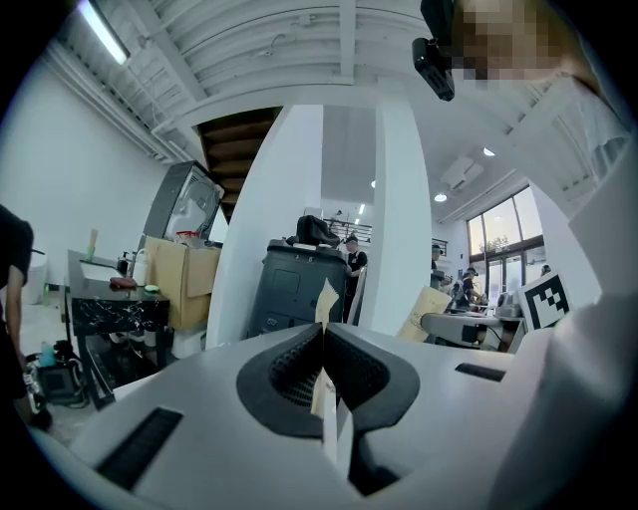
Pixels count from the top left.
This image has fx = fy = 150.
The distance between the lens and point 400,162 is 62.1 cm.
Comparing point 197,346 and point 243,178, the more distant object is point 243,178.
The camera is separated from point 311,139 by 204.9 cm.
